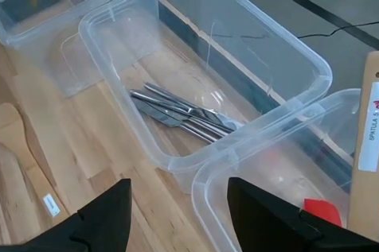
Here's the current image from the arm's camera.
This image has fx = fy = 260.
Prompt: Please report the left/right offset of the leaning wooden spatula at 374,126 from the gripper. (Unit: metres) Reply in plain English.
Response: Measured sideways from the fingers, the position of the leaning wooden spatula at 374,126 is 0.163 metres to the right.

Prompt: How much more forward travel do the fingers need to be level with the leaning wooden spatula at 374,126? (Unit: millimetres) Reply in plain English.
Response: The fingertips would draw level with the leaning wooden spatula at 374,126 after a forward move of 102 millimetres.

